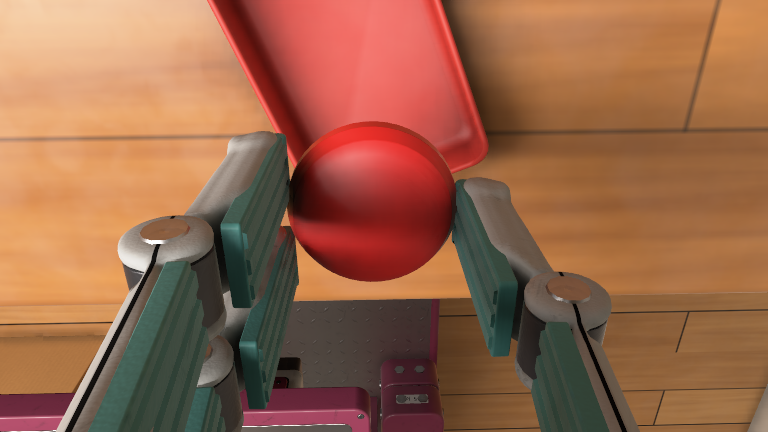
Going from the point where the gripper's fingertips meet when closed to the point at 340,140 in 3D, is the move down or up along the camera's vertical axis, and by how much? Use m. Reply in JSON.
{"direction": "up", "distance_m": 0.025}

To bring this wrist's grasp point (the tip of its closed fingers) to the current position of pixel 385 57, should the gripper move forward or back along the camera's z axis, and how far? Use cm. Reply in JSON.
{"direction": "forward", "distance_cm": 13.7}

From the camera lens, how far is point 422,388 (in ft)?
3.670

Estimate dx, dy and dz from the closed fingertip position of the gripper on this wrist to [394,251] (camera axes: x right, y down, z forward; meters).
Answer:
(0.005, 0.002, 0.011)

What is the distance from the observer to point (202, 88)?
0.910ft

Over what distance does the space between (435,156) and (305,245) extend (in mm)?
40

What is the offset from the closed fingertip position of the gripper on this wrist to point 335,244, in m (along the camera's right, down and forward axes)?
(-0.010, 0.000, 0.009)

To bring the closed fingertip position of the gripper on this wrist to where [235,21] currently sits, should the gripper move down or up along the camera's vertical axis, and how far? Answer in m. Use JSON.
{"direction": "up", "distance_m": 0.094}

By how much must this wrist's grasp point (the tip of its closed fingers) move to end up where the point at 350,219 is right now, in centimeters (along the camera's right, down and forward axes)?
(-0.6, -0.6, 0.6)

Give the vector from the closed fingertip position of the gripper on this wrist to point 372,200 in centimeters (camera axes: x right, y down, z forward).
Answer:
(0.0, -1.1, 0.4)

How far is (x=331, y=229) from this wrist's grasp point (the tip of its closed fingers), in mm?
13

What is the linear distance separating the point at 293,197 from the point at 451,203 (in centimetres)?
3.9

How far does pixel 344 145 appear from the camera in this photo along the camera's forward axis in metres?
0.132

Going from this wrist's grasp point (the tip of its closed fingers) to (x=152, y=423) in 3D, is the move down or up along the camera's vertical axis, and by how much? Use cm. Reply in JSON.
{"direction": "down", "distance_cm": 1.8}

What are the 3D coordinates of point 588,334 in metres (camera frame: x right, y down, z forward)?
(0.035, 0.020, 0.095)

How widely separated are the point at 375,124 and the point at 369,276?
40mm

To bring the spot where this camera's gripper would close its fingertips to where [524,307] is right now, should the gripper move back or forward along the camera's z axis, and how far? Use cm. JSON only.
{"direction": "back", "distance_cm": 3.2}

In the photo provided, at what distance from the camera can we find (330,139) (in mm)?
134

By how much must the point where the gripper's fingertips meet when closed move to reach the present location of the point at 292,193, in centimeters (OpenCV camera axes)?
(-2.0, -1.3, 0.6)

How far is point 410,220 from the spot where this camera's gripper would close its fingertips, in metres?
0.013
